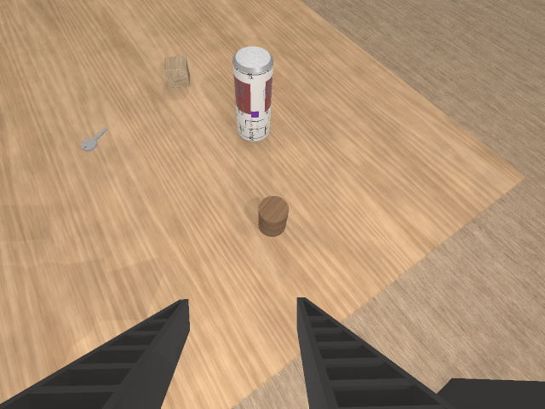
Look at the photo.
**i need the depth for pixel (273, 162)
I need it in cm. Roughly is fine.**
Roughly 46 centimetres.

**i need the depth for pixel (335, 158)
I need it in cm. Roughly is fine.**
Roughly 47 centimetres.

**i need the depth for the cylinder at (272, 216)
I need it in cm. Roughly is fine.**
Roughly 36 centimetres.

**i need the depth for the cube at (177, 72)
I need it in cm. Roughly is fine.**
Roughly 51 centimetres.

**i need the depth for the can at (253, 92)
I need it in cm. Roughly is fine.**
Roughly 39 centimetres.

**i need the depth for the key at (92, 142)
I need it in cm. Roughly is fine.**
Roughly 46 centimetres.

